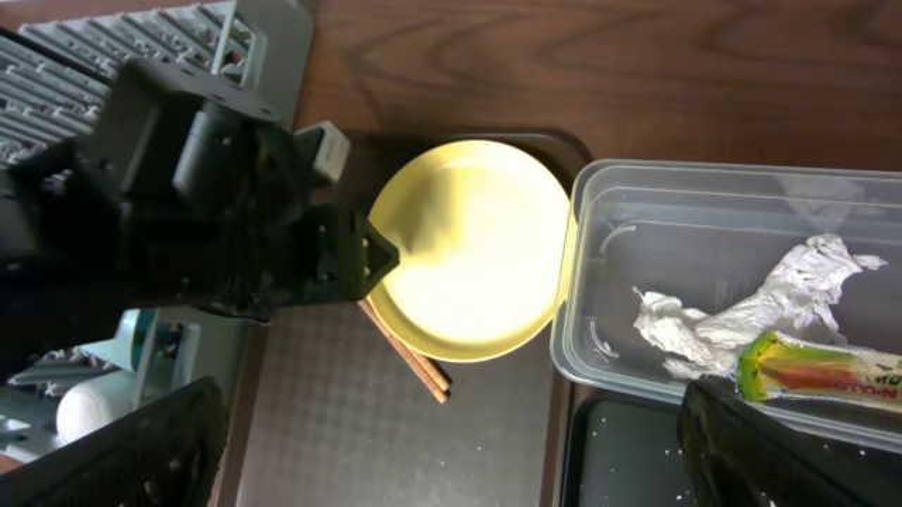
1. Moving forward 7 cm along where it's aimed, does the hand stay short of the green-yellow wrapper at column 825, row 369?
Yep.
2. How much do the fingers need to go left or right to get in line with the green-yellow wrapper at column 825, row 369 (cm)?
22.8 cm right.
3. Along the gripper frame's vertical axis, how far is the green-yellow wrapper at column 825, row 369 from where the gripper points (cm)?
10.8 cm down.
